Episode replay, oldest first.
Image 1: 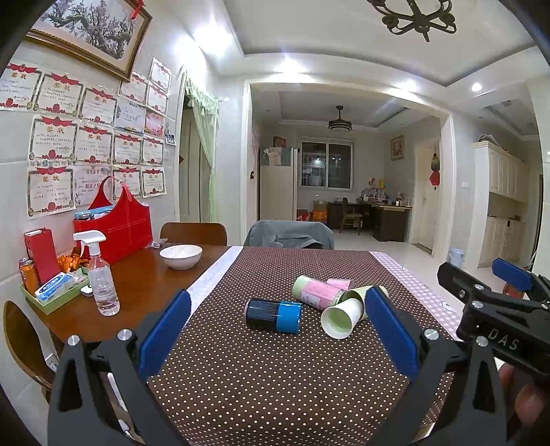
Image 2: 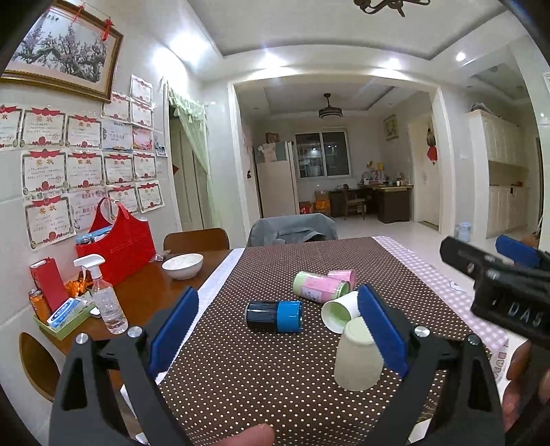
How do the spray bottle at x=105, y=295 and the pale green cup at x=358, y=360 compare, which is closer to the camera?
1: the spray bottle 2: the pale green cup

2

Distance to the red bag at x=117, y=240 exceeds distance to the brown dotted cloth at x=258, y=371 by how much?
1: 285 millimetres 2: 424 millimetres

2

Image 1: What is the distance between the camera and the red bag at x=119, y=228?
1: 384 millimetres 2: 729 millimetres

2

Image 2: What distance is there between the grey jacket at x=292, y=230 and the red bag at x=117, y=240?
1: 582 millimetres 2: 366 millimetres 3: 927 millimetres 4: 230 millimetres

3

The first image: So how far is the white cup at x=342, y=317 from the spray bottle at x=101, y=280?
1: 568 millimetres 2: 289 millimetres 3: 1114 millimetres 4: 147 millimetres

1

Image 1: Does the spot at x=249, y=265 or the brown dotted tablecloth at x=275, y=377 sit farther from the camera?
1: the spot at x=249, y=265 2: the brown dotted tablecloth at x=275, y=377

1

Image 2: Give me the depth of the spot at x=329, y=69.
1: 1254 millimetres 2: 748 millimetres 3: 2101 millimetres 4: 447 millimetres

3

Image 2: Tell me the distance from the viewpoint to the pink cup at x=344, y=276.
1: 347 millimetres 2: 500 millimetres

2

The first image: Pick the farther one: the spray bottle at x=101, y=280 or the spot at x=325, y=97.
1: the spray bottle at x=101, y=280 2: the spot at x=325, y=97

2

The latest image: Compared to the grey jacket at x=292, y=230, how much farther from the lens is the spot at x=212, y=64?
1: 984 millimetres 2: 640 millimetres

2

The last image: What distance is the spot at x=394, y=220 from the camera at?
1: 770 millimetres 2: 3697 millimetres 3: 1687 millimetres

2

